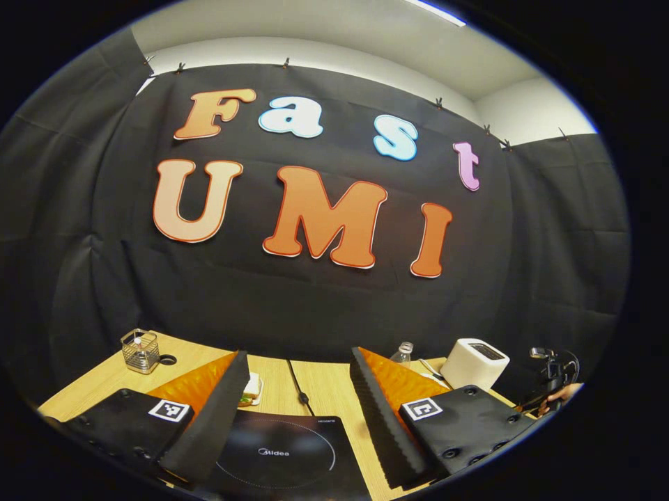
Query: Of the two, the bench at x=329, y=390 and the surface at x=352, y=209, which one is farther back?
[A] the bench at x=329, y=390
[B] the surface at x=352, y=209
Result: B
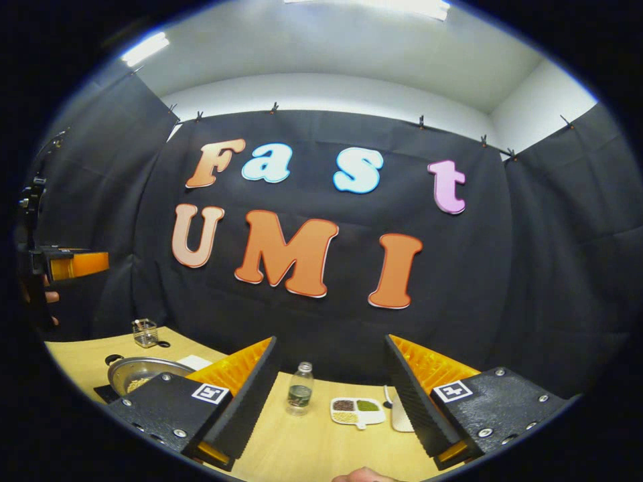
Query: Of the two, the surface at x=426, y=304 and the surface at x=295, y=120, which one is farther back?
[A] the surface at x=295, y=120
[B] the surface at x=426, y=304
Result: A
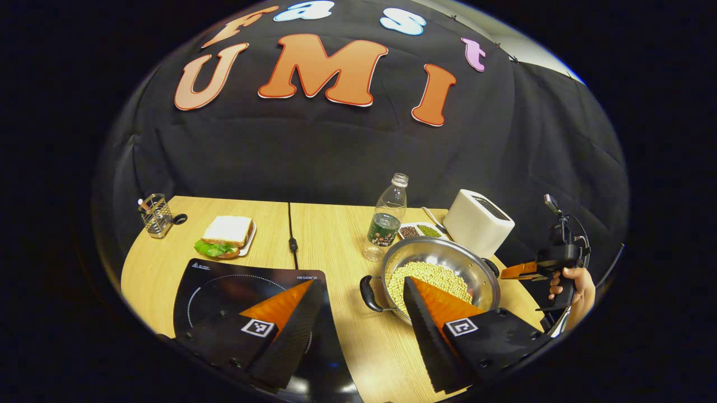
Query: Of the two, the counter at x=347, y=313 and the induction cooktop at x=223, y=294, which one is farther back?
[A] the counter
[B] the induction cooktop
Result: A
